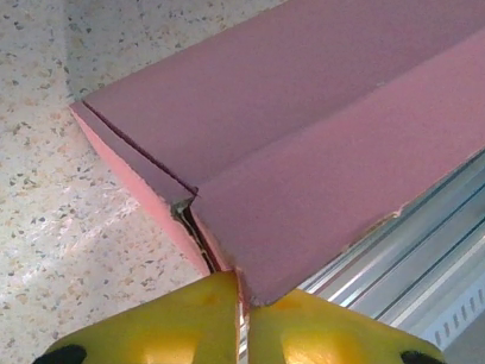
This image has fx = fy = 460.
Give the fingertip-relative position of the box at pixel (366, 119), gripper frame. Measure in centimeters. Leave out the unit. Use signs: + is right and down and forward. (+2.7, -2.9, +2.3)
